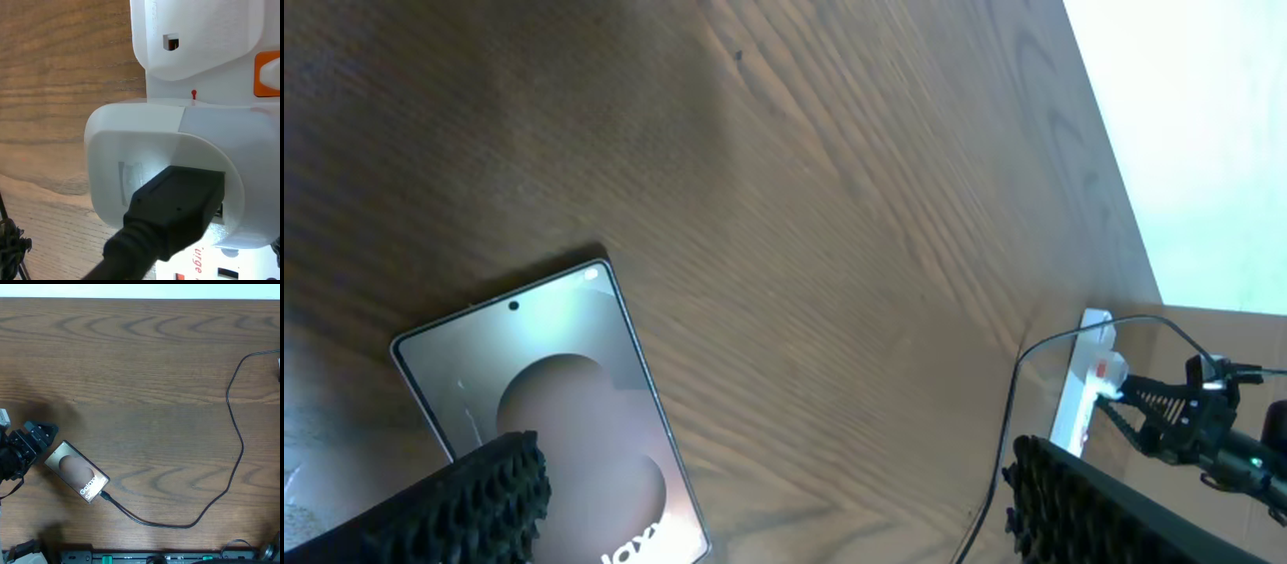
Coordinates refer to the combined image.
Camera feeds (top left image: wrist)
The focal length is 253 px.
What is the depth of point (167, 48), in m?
0.097
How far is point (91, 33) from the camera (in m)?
0.143
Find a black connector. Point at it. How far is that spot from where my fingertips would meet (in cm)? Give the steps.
Where the fingertips would meet: at (135, 231), depth ≈ 9.5 cm
Black connector: at (173, 204), depth ≈ 5.1 cm
Ahead = object depth - fingertip depth = 5.1 - 9.5 = -4.4 cm
Right of the fingertips ≈ 0.8 cm
Down from the fingertips ≈ -2.2 cm
Total distance = sqrt(ahead^2 + right^2 + down^2) = sqrt((-4.4)^2 + 0.8^2 + (-2.2)^2) = 5.0 cm
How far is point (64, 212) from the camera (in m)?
0.187
